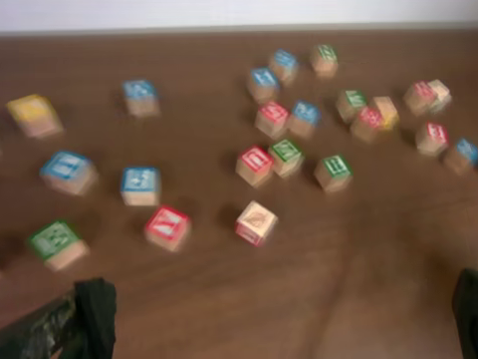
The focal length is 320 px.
Which side edge of the image is the green-lettered cube at x=286, y=154 not nearer to than the blue-lettered cube at x=141, y=179, left or right?
Answer:
Left
If columns are counted from the image's left edge, is the blue-lettered cube at x=141, y=179's column number minus the green-lettered cube at x=286, y=154's negative or positive?
Answer:
Negative
